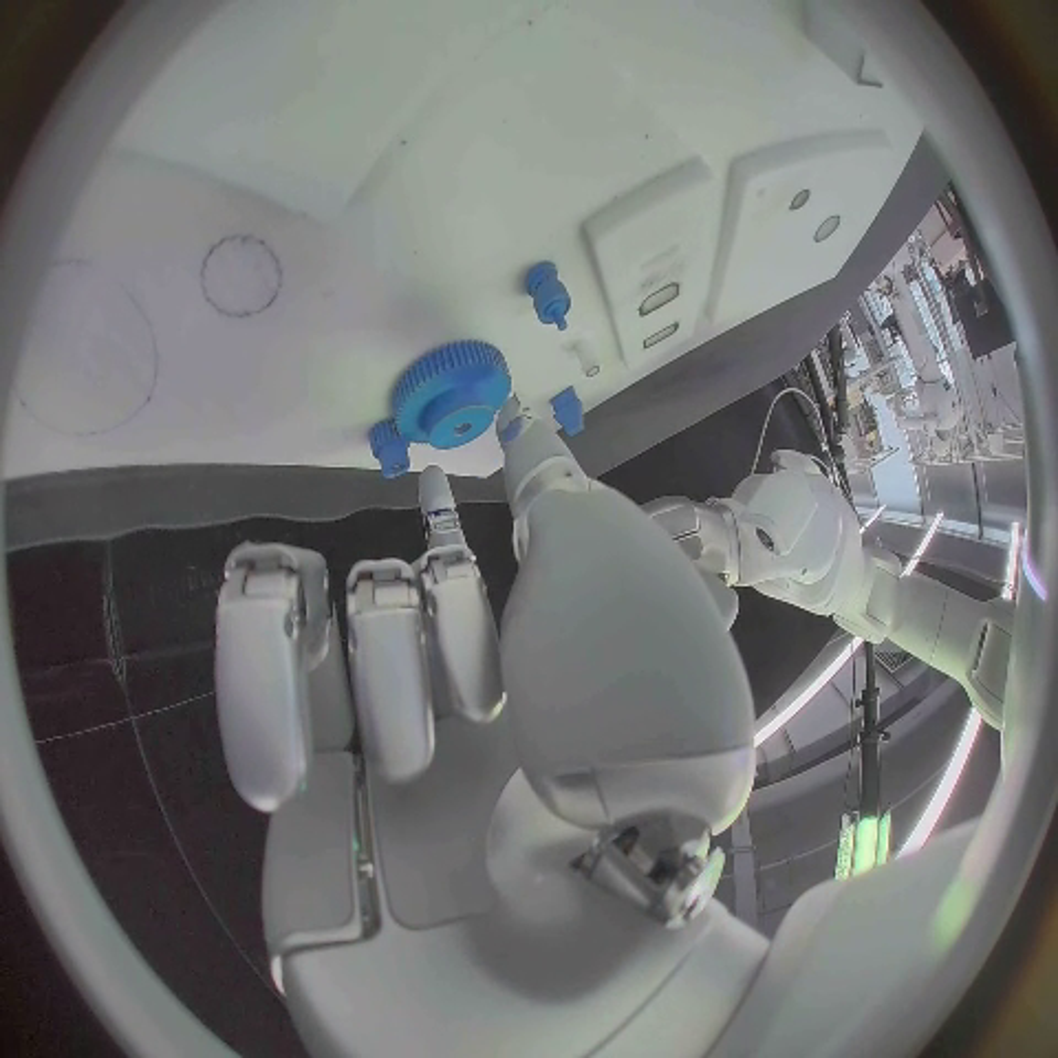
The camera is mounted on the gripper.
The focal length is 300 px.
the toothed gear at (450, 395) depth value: 13cm.
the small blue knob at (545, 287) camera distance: 10cm.
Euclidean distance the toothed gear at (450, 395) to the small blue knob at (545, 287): 6cm.
